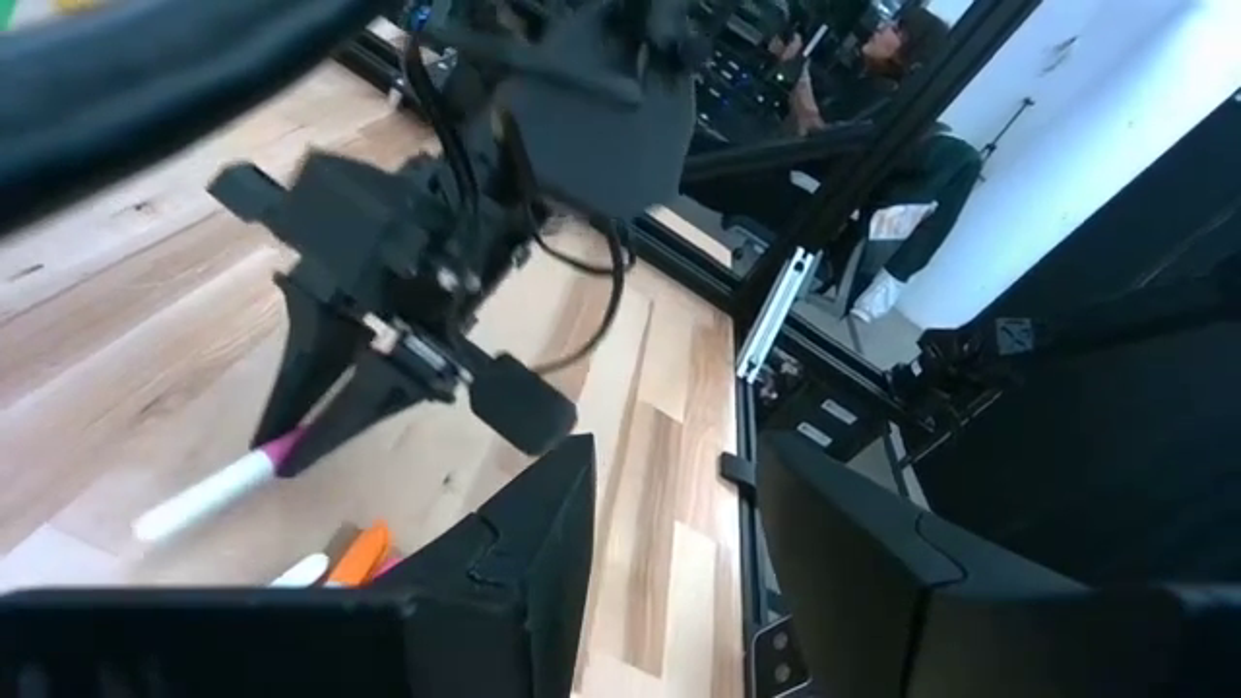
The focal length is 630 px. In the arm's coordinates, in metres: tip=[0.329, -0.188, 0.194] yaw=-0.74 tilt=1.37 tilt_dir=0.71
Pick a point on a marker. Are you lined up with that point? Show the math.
Marker: at (253, 468)
Spot straight below the gripper: below the picture
Offset right in the picture ≈ -0.086 m
Offset up in the picture ≈ 0.112 m
Picture right, in the arm's axes = (cos(yaw), sin(yaw)) = (cos(-0.74), sin(-0.74)) = (0.738, -0.674)
Picture up, in the arm's axes = (-sin(yaw), cos(yaw)) = (0.674, 0.738)
Move = offset right × picture right + offset up × picture up = -0.086 × (0.738, -0.674) + 0.112 × (0.674, 0.738) = (0.012, 0.141) m
Target = tip + move = (0.329, -0.188) + (0.012, 0.141) = (0.341, -0.047) m
Distance to move = √(0.012² + 0.141²) = 0.142 m
Lined up (within 0.02 m)? 0.142 ≥ 0.02, so no
